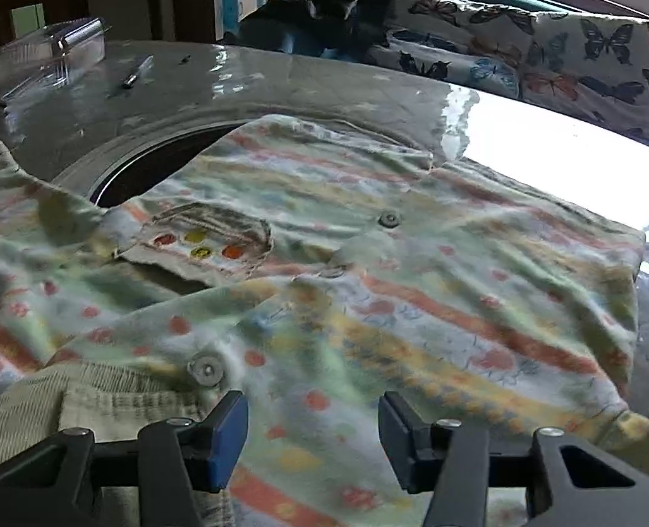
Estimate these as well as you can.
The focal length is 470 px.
Which is further off, point <234, 325> or point <557, 495>?
Point <234, 325>
I'd like to know the distance between point <292, 127> and point <234, 325>.
Around 0.242 m
Would you say point <194, 45> sits under 0.4 m away from the camera? True or false?
False
Can you tell how far point <292, 127> is from the camera?
Around 0.401 m
Camera-to-point <502, 178> range?
Around 0.349 m
